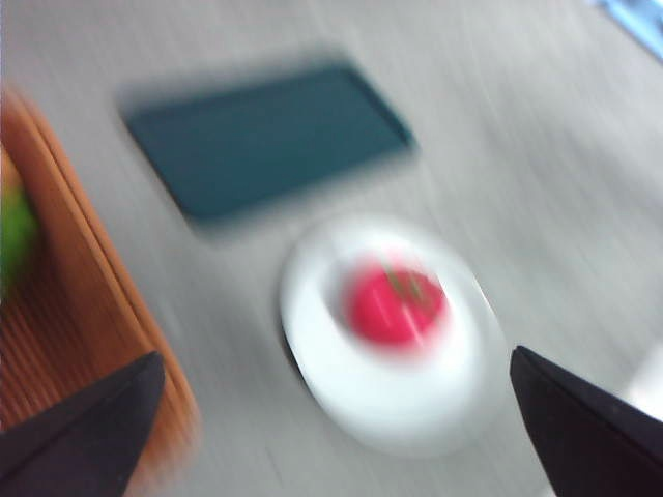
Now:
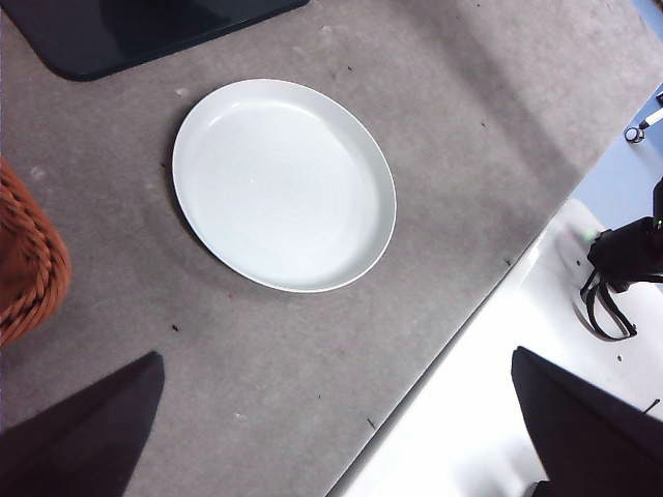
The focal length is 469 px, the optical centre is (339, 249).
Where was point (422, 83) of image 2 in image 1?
[514, 210]
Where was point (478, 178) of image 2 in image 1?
[578, 307]
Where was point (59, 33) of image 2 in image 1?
[192, 181]
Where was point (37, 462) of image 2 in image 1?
on the gripper
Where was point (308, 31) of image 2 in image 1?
[403, 166]
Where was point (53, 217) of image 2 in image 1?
[174, 349]
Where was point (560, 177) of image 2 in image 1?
out of view
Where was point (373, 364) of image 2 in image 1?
out of view
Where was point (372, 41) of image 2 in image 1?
[464, 172]
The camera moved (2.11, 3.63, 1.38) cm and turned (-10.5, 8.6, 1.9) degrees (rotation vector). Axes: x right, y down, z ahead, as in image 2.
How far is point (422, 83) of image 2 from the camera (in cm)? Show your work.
Match in image 1: (514, 210)
Lens distortion: small
With the camera's turn undone = (514, 210) rotated by (10.5, -8.6, -1.9) degrees = (439, 120)
Shift in y = 120 - 83 = 37 px
Pixels from centre = 120 - 249 = -129 px
Depth = (focal length * move down - pixels from centre * move ahead) / shift = (469 * 3.63 - (-129) * 1.38) / 37 = (1702.47 - (-178.02)) / 37 = 1880.49 / 37 = 50.8 cm
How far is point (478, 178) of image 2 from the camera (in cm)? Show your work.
Match in image 1: (578, 307)
Lens distortion: small
With the camera's turn undone = (578, 307) rotated by (10.5, -8.6, -1.9) degrees = (494, 213)
Shift in y = 213 - 178 = 35 px
Pixels from centre = 213 - 249 = -36 px
Depth = (focal length * move down - pixels from centre * move ahead) / shift = (469 * 3.63 - (-36) * 1.38) / 35 = (1702.47 - (-49.68)) / 35 = 1752.15 / 35 = 50.1 cm
